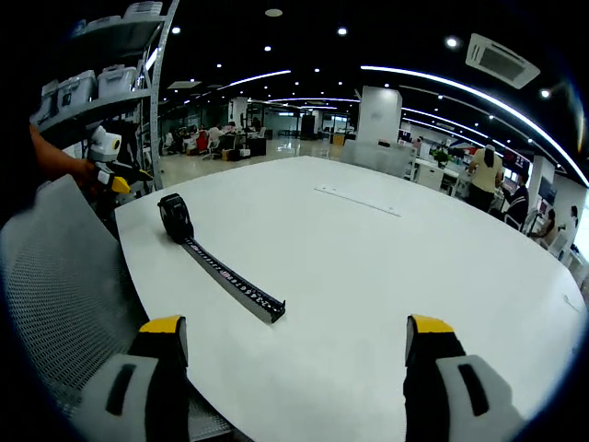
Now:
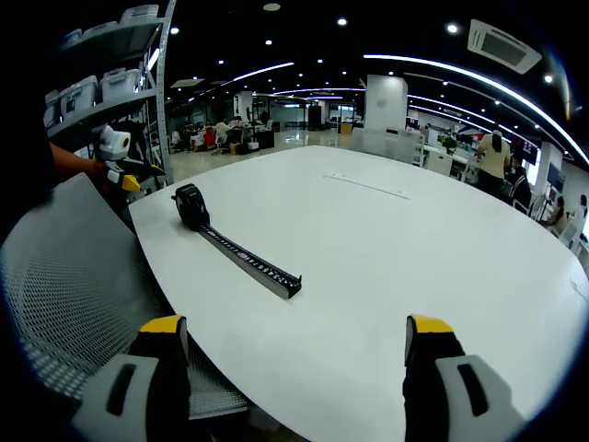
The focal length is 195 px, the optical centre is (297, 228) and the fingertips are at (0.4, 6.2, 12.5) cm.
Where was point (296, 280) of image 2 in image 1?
[280, 304]
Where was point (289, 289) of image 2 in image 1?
[272, 314]
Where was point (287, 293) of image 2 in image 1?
[270, 318]
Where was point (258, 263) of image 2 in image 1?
[240, 284]
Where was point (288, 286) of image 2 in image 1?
[271, 311]
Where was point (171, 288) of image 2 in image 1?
[151, 304]
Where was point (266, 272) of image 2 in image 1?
[249, 294]
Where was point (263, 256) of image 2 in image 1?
[246, 276]
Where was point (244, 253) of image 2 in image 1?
[227, 272]
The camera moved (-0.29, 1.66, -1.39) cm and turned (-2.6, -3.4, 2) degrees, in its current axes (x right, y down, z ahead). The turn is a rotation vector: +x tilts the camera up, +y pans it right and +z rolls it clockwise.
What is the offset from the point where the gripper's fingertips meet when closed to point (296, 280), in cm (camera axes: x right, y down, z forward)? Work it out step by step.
In image 1: (280, 304)
Lens distortion: too large to triangulate
Estimated depth ≈ 23.8 cm
Right of the camera ≈ -0.1 cm
Down from the camera ≈ 6.5 cm
Offset = (right, down, depth) - fingertips = (-0.1, 6.5, 23.8) - (0.4, 6.2, 12.5) = (-0.5, 0.3, 11.3) cm
Between the fingers? no
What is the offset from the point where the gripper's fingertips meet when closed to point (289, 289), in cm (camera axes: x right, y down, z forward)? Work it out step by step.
In image 1: (272, 314)
Lens distortion: too large to triangulate
Estimated depth ≈ 22.9 cm
Right of the camera ≈ -1.0 cm
Down from the camera ≈ 7.5 cm
Offset = (right, down, depth) - fingertips = (-1.0, 7.5, 22.9) - (0.4, 6.2, 12.5) = (-1.4, 1.3, 10.4) cm
Between the fingers? no
